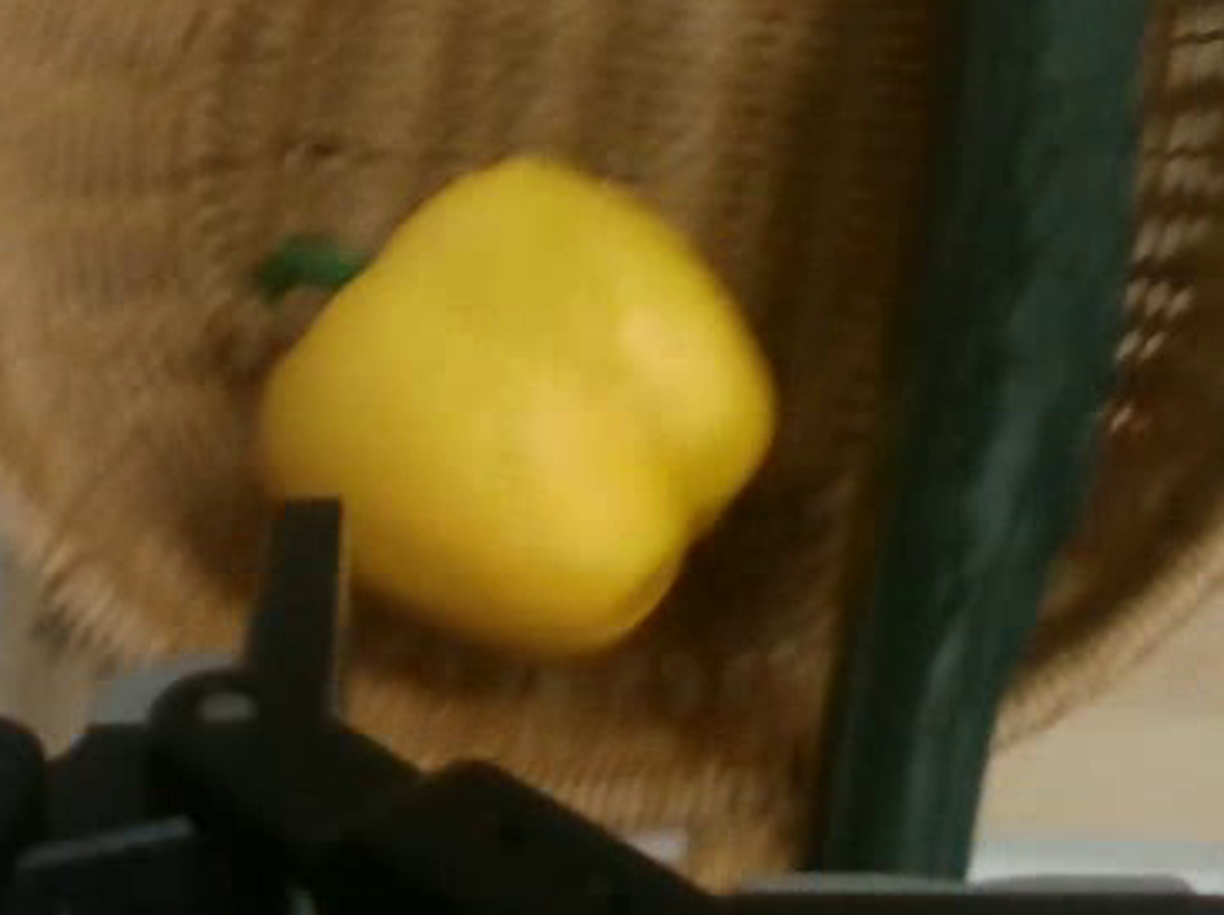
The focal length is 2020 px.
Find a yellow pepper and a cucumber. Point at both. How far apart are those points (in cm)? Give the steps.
Yellow pepper: pixel (531, 400), depth: about 32.0 cm
Cucumber: pixel (1017, 296), depth: about 32.2 cm
Difference across the image: about 7.9 cm
Depth difference = 32.2 - 32.0 = 0.2 cm
Distance = sqrt(difference across the image^2 + depth difference^2) = sqrt(7.9^2 + 0.2^2) = 7.9 cm
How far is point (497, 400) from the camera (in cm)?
32.0
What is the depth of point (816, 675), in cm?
33.1
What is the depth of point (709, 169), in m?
0.402
